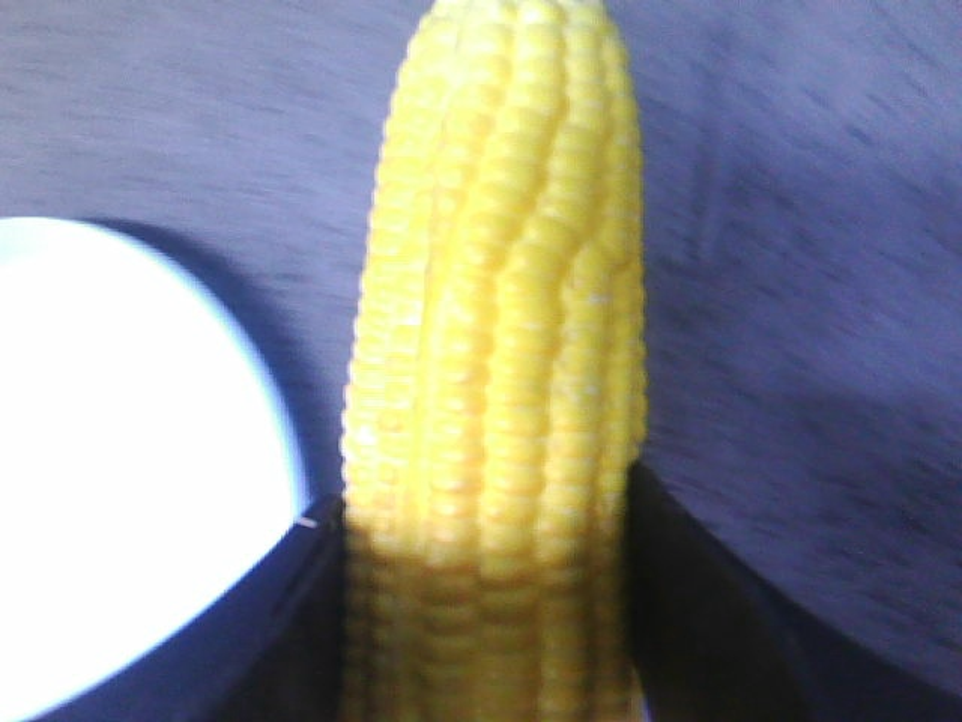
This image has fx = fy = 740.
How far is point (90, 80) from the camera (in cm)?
25.0
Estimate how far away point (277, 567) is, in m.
0.090
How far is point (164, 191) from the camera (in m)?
0.237
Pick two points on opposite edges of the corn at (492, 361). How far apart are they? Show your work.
Physical size ≈ 4.4 cm
Edge pixels: (352, 361), (641, 361)
Size in the image = 641 - 352 = 289 px
